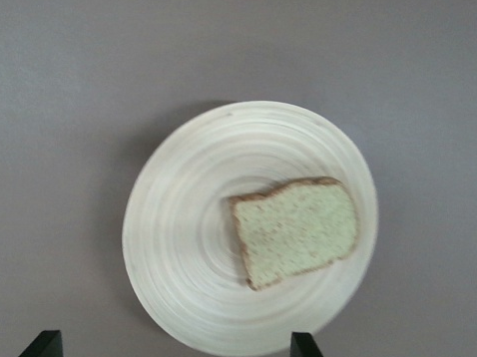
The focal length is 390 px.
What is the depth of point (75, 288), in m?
0.450
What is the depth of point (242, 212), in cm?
44.5
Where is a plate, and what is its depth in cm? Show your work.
Position in the image: (240, 149)
Edges: (250, 102), (250, 356)
Size in pixels = 356 − 102 = 254 px
Physical size ≈ 30.4 cm
Depth = focal length × physical size ÷ size in pixels = 390 × 30.4 ÷ 254 = 46.7 cm
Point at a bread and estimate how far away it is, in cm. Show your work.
Position in the image: (295, 228)
Edges: (241, 244), (355, 213)
Size in pixels = √((355 − 241)² + (244 − 213)²) = 118 px
Physical size ≈ 14.0 cm
Depth = focal length × physical size ÷ size in pixels = 390 × 14.0 ÷ 118 = 46.3 cm
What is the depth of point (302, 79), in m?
0.455
